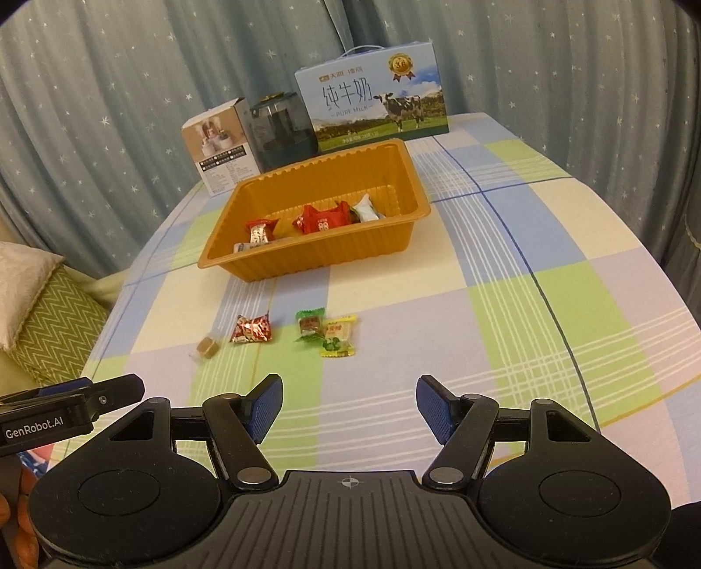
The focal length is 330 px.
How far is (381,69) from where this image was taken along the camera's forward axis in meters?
0.509

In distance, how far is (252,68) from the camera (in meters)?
0.682

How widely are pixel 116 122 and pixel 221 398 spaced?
1.071 m

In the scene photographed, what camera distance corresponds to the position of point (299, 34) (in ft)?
1.817

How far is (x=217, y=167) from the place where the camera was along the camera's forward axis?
636 millimetres

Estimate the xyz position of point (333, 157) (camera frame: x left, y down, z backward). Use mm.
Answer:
(26, -218, -459)

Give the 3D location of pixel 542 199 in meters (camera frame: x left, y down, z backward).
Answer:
(-0.262, -0.140, -0.375)

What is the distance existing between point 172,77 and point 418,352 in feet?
3.027

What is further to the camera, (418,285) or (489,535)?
(418,285)

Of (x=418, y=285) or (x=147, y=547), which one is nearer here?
(x=147, y=547)

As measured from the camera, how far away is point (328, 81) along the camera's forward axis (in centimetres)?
52.6

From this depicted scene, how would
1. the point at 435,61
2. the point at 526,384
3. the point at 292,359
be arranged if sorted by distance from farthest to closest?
the point at 435,61 > the point at 292,359 > the point at 526,384

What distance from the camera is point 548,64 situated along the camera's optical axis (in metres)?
0.596

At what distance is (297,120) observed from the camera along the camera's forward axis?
58.5 cm

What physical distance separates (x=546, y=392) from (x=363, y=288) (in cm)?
21.3

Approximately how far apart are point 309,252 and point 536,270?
0.818 feet

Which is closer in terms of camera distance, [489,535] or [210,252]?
[489,535]

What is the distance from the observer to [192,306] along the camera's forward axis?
0.414 meters

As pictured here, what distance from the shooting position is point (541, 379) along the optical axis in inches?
8.87

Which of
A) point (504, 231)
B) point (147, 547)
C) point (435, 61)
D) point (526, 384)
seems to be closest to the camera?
point (147, 547)

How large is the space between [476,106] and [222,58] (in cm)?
67.3

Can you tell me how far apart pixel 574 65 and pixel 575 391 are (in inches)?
39.78

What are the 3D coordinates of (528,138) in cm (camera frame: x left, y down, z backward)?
(-51.6, -47.5, -76.3)
